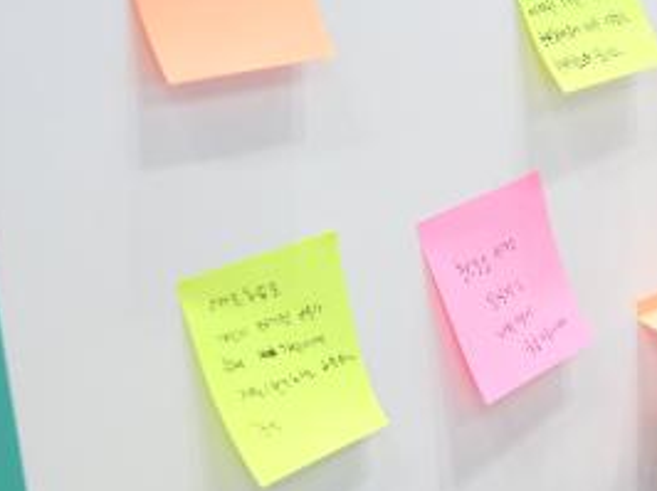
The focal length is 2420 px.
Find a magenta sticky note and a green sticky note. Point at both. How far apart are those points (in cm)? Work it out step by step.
Magenta sticky note: pixel (505, 287), depth ≈ 94.5 cm
Green sticky note: pixel (282, 356), depth ≈ 87.5 cm
Difference in the image plane ≈ 8.0 cm
Depth difference = 94.5 − 87.5 = 7.0 cm
Distance = √(difference in the image plane² + depth difference²) = √(8.0² + 7.0²) = 10.6 cm
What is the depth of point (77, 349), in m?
0.828
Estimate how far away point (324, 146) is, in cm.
88.6
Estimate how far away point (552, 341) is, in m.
0.966
